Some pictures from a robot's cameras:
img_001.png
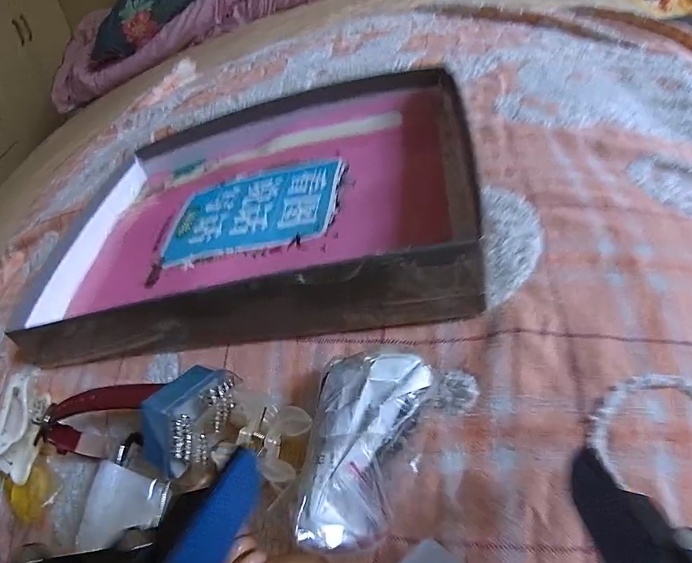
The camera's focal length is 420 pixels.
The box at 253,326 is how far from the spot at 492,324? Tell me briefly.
Around 10.3 cm.
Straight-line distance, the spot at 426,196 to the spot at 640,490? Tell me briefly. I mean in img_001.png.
The distance is about 18.4 cm.
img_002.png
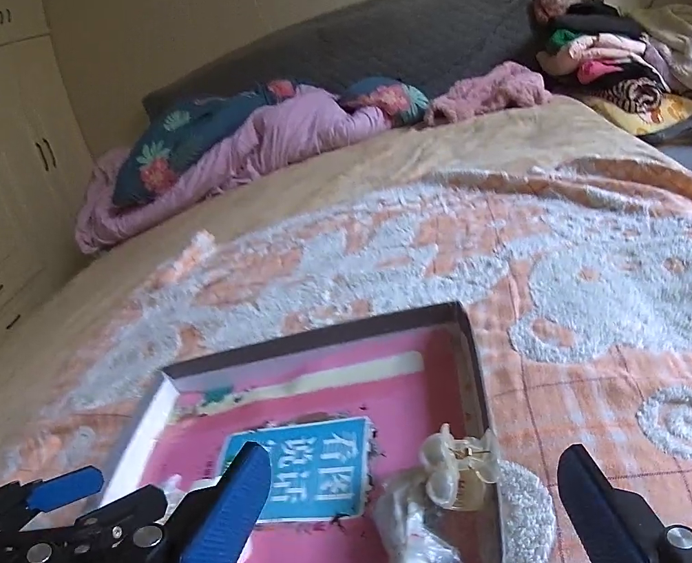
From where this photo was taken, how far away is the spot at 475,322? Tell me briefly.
The spot at 475,322 sits about 35.2 cm away.
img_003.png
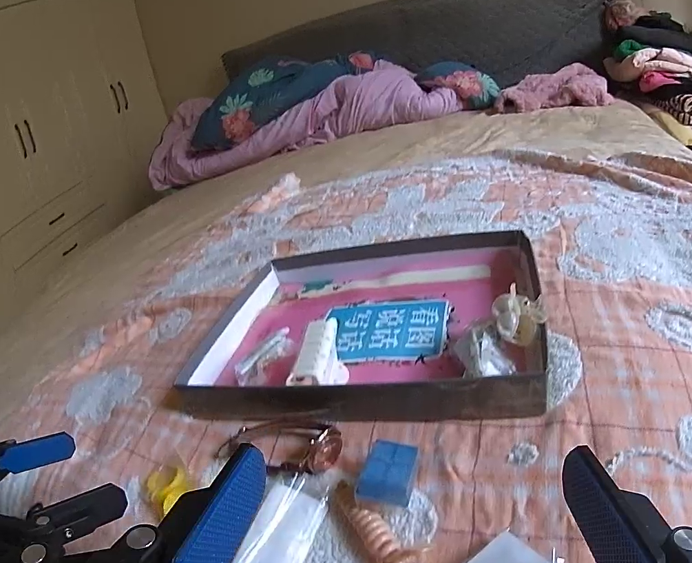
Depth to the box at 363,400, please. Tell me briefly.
That's 28.4 cm.
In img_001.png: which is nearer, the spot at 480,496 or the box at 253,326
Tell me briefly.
I'd say the spot at 480,496.
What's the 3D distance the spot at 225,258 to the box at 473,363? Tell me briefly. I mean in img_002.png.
Best guess: 58.5 cm.
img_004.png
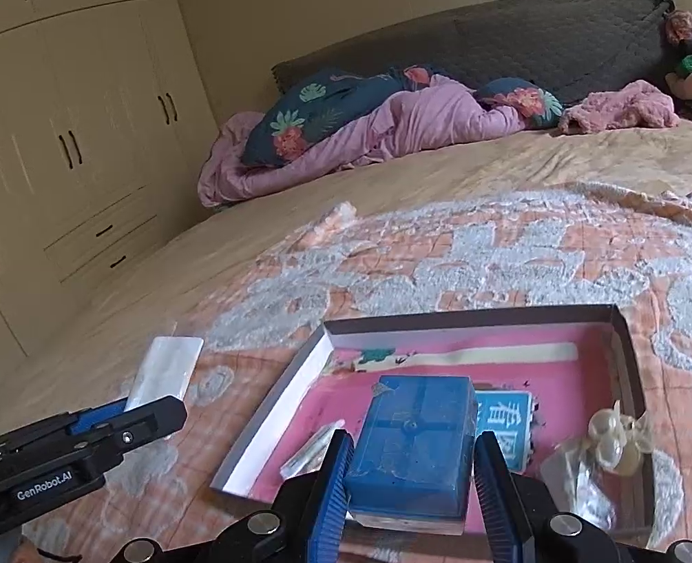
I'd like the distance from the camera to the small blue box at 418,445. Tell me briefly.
It's roughly 10.3 cm from the lens.
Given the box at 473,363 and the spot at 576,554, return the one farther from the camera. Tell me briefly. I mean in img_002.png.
The farther one is the box at 473,363.
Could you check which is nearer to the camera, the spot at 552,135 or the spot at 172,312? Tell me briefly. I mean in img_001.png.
Should be the spot at 172,312.
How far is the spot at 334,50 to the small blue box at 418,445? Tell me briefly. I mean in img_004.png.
Straight line: 242.9 cm.
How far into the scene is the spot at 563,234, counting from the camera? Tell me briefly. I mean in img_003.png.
Around 46.0 cm.
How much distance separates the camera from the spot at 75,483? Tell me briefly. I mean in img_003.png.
Maybe 33.1 cm.
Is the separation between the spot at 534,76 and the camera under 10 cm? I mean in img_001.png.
no
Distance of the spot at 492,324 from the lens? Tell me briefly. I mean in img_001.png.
16.2 cm, roughly.
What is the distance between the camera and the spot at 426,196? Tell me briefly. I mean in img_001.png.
It's roughly 23.5 cm from the lens.
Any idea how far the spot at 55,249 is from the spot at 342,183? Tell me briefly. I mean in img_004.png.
Best guess: 162.3 cm.
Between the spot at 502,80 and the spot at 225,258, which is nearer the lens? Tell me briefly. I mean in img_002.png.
Looks like the spot at 225,258.
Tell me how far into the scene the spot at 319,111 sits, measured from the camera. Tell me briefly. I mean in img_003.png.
Maybe 156.8 cm.
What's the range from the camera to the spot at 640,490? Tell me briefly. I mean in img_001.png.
I'd say 10.0 cm.
